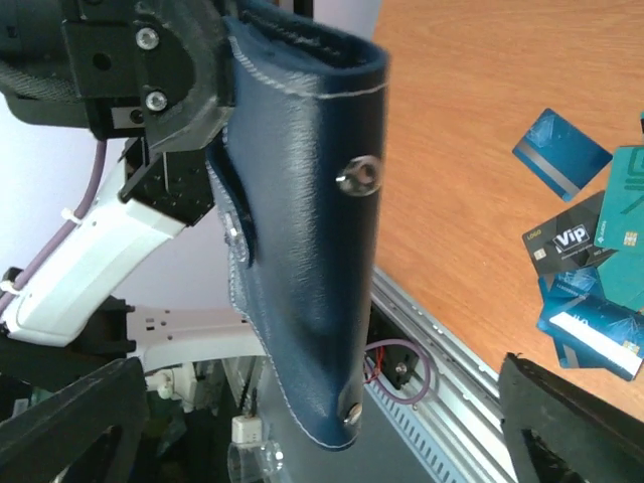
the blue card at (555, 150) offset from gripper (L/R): right 0.226 m
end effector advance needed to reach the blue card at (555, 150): 0.310 m
